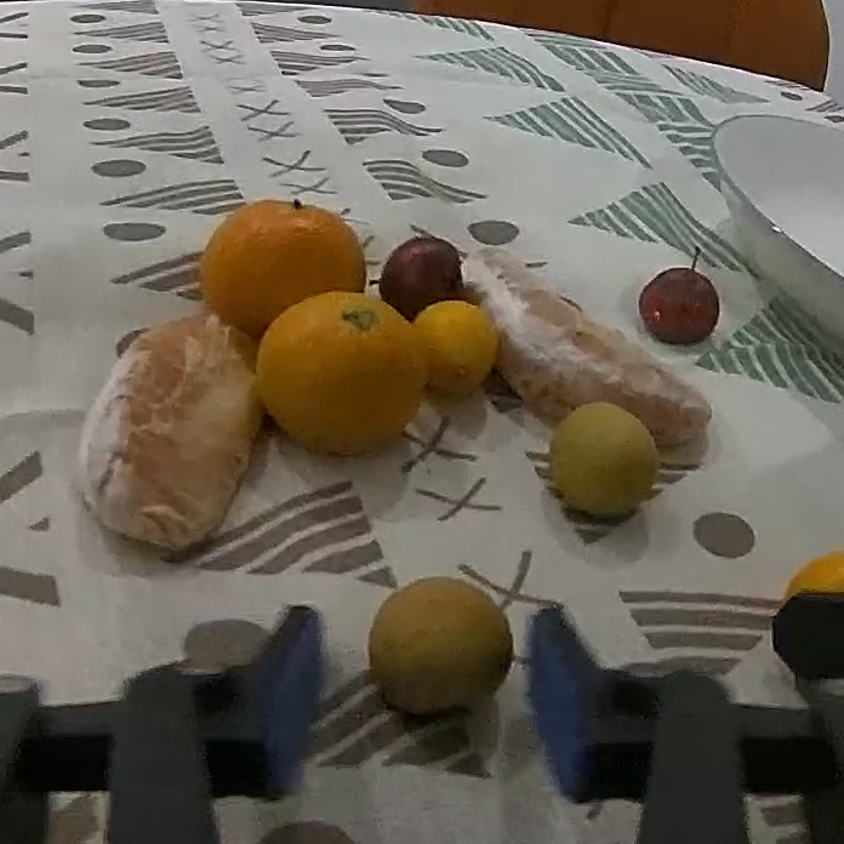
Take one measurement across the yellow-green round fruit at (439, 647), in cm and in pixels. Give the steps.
Real span ≈ 2.5 cm
Edges: (431, 578), (448, 713)
Apparent span = sqrt((448 - 431)^2 + (713 - 578)^2) = 136 px
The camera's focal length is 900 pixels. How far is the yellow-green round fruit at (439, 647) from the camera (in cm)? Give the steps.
Depth = focal length * real span / apparent span = 900 * 2.5 / 136 = 16.5 cm
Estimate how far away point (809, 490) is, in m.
0.24
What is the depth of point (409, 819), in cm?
14.4
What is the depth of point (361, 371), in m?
0.20
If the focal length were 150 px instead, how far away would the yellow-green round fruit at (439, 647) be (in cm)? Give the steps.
Depth = focal length * real span / apparent span = 150 * 2.5 / 136 = 2.8 cm
